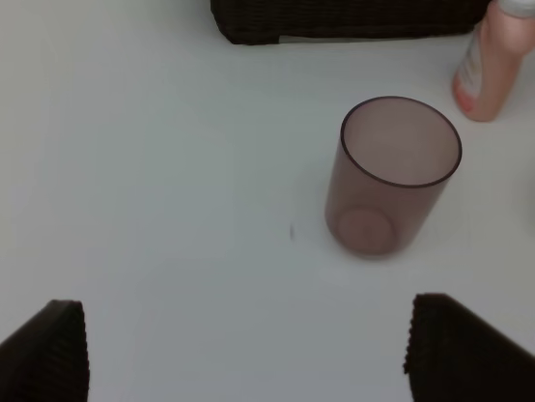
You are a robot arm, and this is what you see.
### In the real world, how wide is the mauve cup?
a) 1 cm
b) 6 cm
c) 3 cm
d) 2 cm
b

